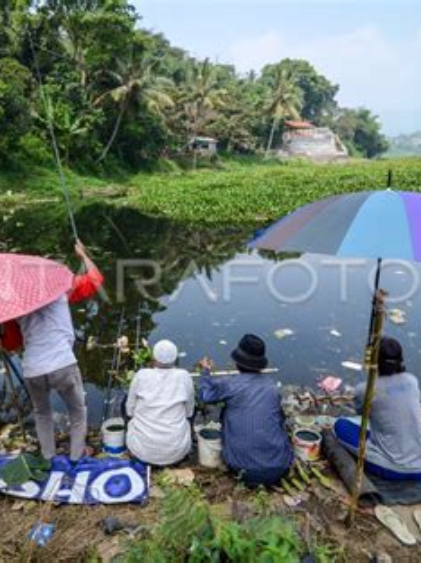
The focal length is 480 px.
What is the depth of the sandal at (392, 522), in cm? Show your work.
Endpoints: (376, 505), (416, 543)
Actual span ≈ 35.5 cm
Span in pixels = √((416 - 376)² + (543 - 505)²) = 55 px
Depth = focal length · actual span / span in pixels = 480 · 35.5 / 55 = 309.8 cm
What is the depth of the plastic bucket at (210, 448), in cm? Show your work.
Endpoints: (208, 423), (212, 468)
Actual span ≈ 34.0 cm
Span in pixels = √((212 - 208)² + (468 - 423)²) = 45 px
Depth = focal length · actual span / span in pixels = 480 · 34.0 / 45 = 362.7 cm
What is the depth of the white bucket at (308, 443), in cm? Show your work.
Endpoints: (307, 428), (307, 461)
Actual span ≈ 25.5 cm
Span in pixels = 461 - 428 = 33 px
Depth = focal length · actual span / span in pixels = 480 · 25.5 / 33 = 370.9 cm
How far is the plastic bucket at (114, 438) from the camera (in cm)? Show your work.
Endpoints: (113, 416), (112, 456)
Actual span ≈ 30.7 cm
Span in pixels = √((113 - 112)² + (456 - 416)²) = 40 px
Depth = focal length · actual span / span in pixels = 480 · 30.7 / 40 = 368.4 cm
